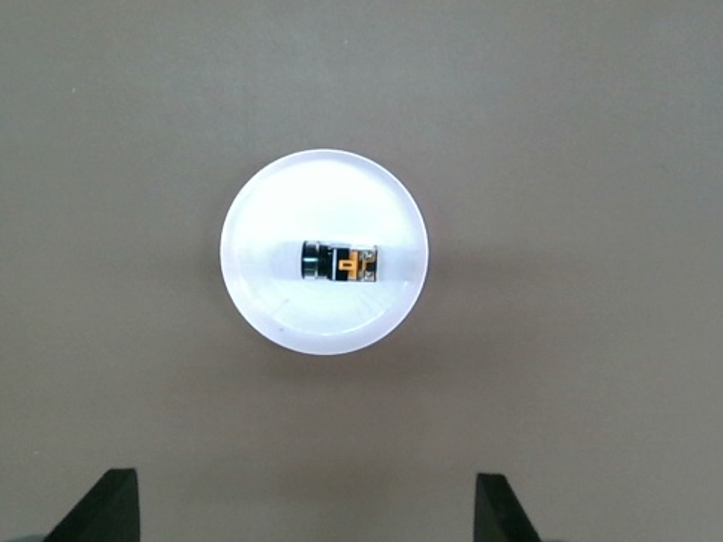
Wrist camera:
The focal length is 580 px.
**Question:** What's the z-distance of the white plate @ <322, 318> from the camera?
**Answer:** 53.5cm.

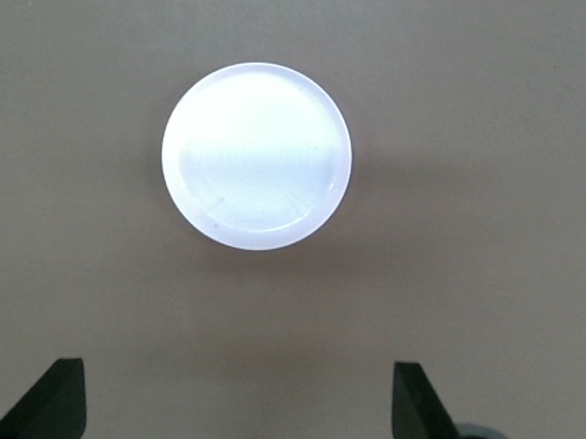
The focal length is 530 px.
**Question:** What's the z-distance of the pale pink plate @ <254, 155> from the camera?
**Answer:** 52.1cm.

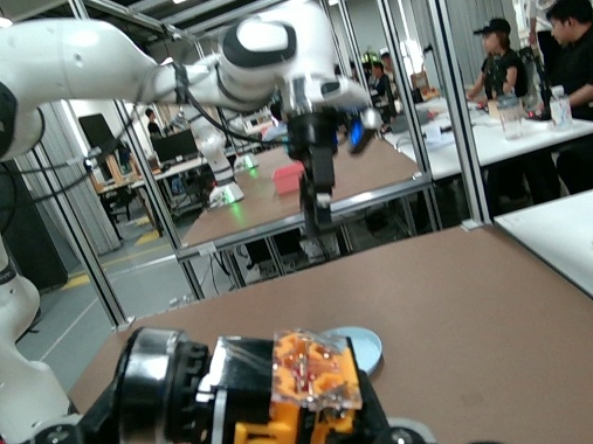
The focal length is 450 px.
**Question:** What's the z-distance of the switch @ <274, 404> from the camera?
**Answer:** 11.3cm.

